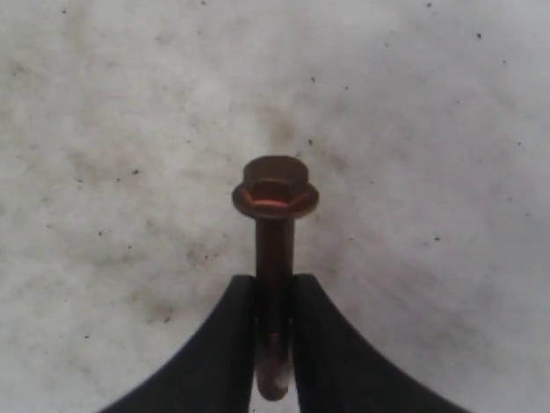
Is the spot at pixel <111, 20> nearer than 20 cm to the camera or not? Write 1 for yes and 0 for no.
1
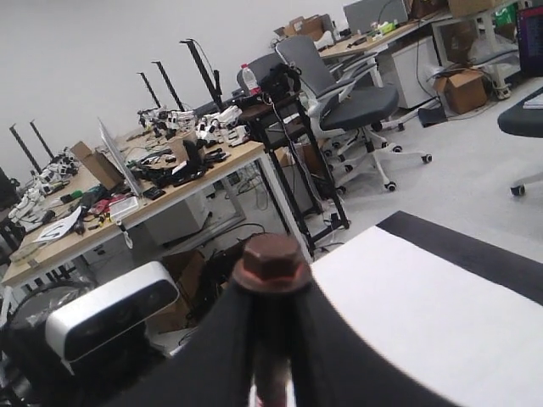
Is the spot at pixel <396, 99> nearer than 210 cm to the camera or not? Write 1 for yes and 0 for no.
0
